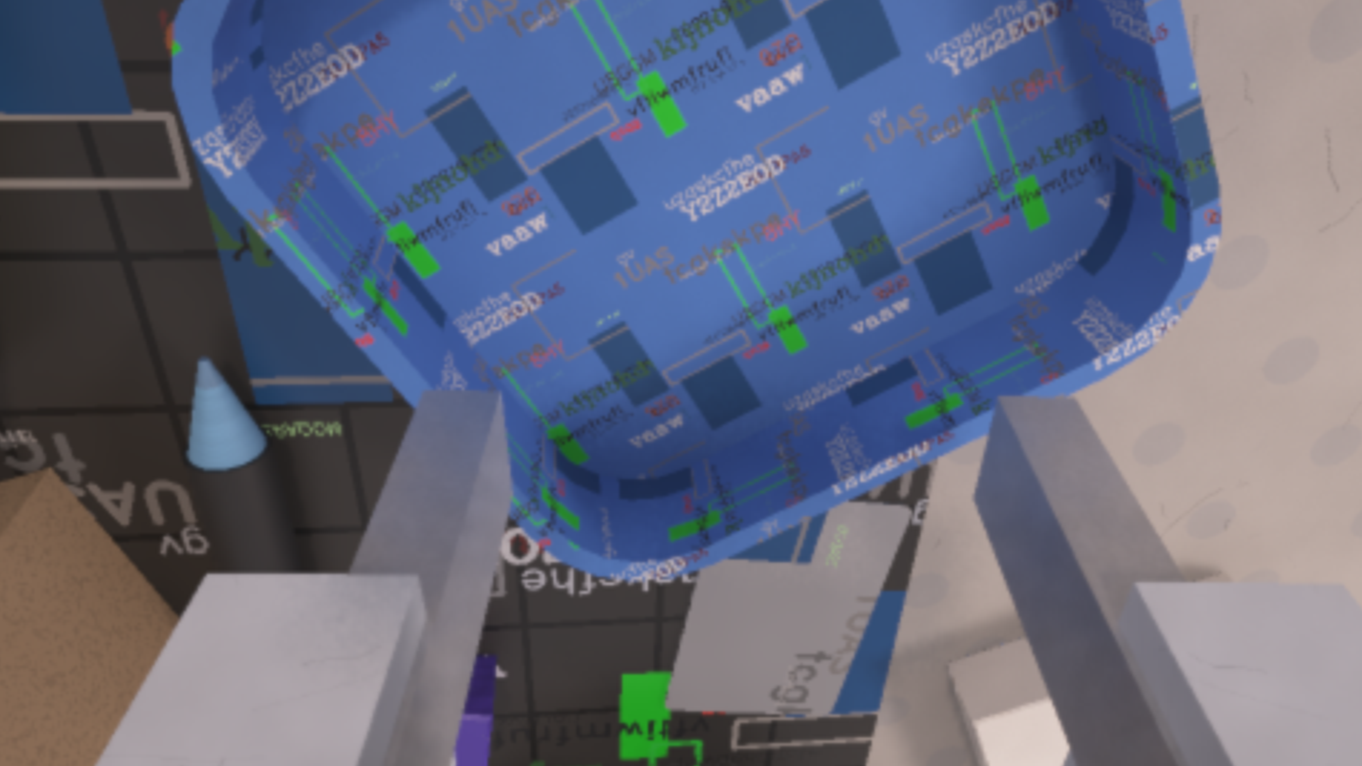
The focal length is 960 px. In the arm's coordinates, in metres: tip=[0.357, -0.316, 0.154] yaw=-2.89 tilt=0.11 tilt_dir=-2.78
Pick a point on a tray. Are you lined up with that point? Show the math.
Tray: pixel (712, 162)
Where the gripper would land: (685, 227)
Offset right in the picture ≈ 0.005 m
Offset up in the picture ≈ 0.014 m
Picture right, in the arm's axes = (cos(yaw), sin(yaw)) = (cos(-2.89), sin(-2.89)) = (-0.969, -0.249)
Picture up, in the arm's axes = (-sin(yaw), cos(yaw)) = (0.249, -0.969)
Move = offset right × picture right + offset up × picture up = 0.005 × (-0.969, -0.249) + 0.014 × (0.249, -0.969) = (-0.001, -0.015) m
New position = tip + move = (0.357, -0.316) + (-0.001, -0.015) = (0.356, -0.331) m
Length of the move = √((-0.001)² + (-0.015)²) = 0.015 m
Lined up (within 0.02 m)? 0.015 < 0.02, so yes
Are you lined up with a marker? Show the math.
Marker: pixel (236, 483)
Where the gripper would land: (685, 227)
Offset right in the picture ≈ -0.101 m
Offset up in the picture ≈ -0.051 m
Picture right, in the arm's axes = (cos(yaw), sin(yaw)) = (cos(-2.89), sin(-2.89)) = (-0.969, -0.249)
Picture up, in the arm's axes = (-sin(yaw), cos(yaw)) = (0.249, -0.969)
Move = offset right × picture right + offset up × picture up = -0.101 × (-0.969, -0.249) + (-0.051) × (0.249, -0.969) = (0.085, 0.075) m
New position = tip + move = (0.357, -0.316) + (0.085, 0.075) = (0.442, -0.241) m
Length of the move = √(0.085² + 0.075²) = 0.113 m
Lined up (within 0.02 m)? 0.113 ≥ 0.02, so no
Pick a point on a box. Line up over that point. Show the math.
Box: pixel (41, 730)
Where the gripper would land: (685, 227)
Offset right in the picture ≈ -0.139 m
Offset up in the picture ≈ -0.086 m
Picture right, in the arm's axes = (cos(yaw), sin(yaw)) = (cos(-2.89), sin(-2.89)) = (-0.969, -0.249)
Picture up, in the arm's axes = (-sin(yaw), cos(yaw)) = (0.249, -0.969)
Move = offset right × picture right + offset up × picture up = -0.139 × (-0.969, -0.249) + (-0.086) × (0.249, -0.969) = (0.113, 0.118) m
New position = tip + move = (0.357, -0.316) + (0.113, 0.118) = (0.470, -0.198) m
Length of the move = √(0.113² + 0.118²) = 0.163 m
Lined up before the move (within 0.02 m)? 0.163 ≥ 0.02, so no
